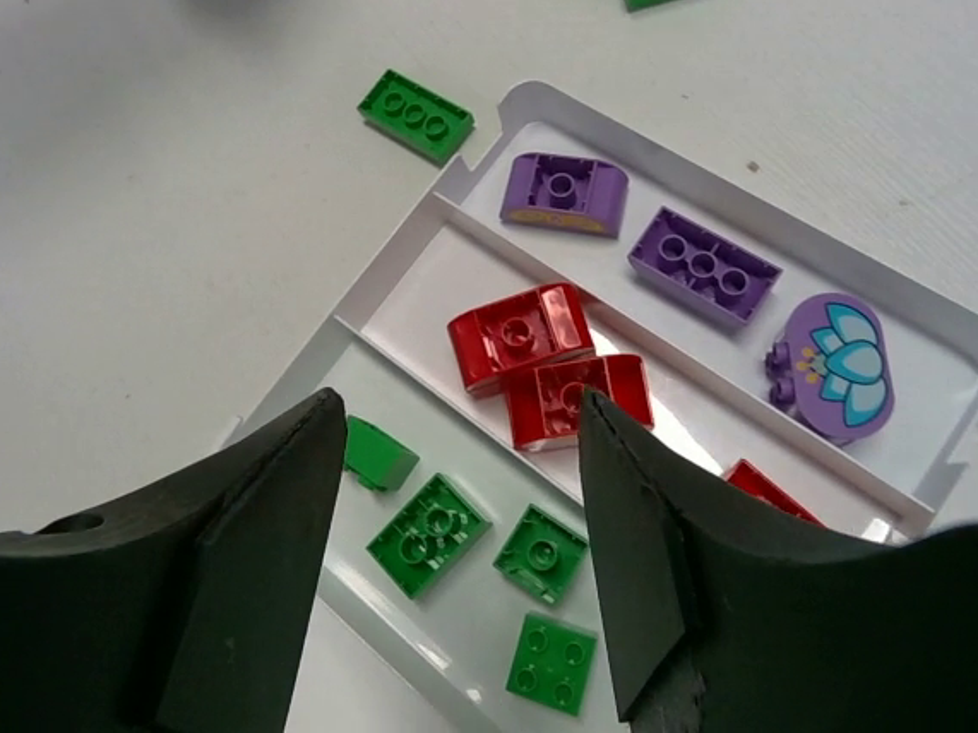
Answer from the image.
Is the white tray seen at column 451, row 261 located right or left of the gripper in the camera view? left
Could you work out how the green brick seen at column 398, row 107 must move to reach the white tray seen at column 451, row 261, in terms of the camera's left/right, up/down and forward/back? right by 3.2 cm / down by 9.3 cm / back by 2.7 cm
